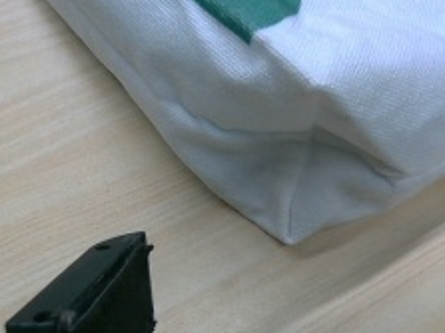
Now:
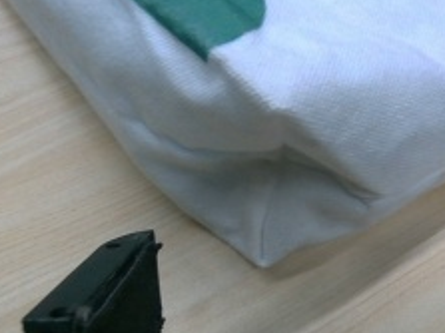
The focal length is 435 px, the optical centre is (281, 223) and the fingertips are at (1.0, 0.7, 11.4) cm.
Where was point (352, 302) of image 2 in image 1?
[374, 279]
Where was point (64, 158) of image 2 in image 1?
[99, 142]
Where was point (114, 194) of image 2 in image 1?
[146, 177]
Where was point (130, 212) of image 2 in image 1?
[161, 193]
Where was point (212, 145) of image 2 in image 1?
[247, 125]
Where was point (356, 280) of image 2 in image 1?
[378, 258]
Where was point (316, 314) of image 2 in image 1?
[339, 290]
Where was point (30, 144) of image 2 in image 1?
[66, 129]
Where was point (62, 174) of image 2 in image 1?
[97, 157]
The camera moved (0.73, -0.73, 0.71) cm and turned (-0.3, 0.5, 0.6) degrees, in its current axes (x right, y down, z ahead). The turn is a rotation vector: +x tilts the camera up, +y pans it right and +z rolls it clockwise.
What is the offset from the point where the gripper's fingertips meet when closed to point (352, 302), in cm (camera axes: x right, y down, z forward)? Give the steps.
Same point in image 1: (374, 279)
Lens distortion: small
With the camera's turn undone = (374, 279) rotated by (0.3, -0.5, -0.6) degrees = (371, 276)
Shift in y = 276 - 302 = -26 px
Pixels from centre = 276 - 223 = 53 px
Depth = (focal length · move down - pixels from centre · move ahead) / shift = (435 · (-0.73) - 53 · 0.71) / (-26) = (-317.55 - 37.63) / (-26) = -355.18 / (-26) = 13.7 cm
Right of the camera = (x - centre x) · depth / focal length = (352 - 281) · 13.7 / 435 = 2.2 cm
Down from the camera = (y - centre y) · depth / focal length = (302 - 223) · 13.7 / 435 = 2.5 cm
From the fingertips = (right, down, depth) - fingertips = (2.2, 2.5, 13.7) - (1.0, 0.7, 11.4) = (1.2, 1.8, 2.3) cm
If I closed now, would that point be between the fingertips? no
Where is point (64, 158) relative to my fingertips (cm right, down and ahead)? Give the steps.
Same point in image 1: (99, 142)
Lens distortion: small
With the camera's turn undone = (99, 142) rotated by (0.3, -0.5, -0.6) degrees = (93, 141)
Shift in x = 93 - 64 = 29 px
Pixels from centre = 93 - 281 = -188 px
Depth = (focal length · move right - pixels from centre · move ahead) / shift = (435 · 0.73 - (-188) · 0.71) / 29 = (317.55 - (-133.48)) / 29 = 451.03 / 29 = 15.6 cm
Right of the camera = (x - centre x) · depth / focal length = (64 - 281) · 15.6 / 435 = -7.8 cm
Down from the camera = (y - centre y) · depth / focal length = (158 - 223) · 15.6 / 435 = -2.3 cm
From the fingertips = (right, down, depth) - fingertips = (-7.8, -2.3, 15.6) - (1.0, 0.7, 11.4) = (-8.8, -3.0, 4.2) cm
If I closed now, would that point be between the fingertips? no
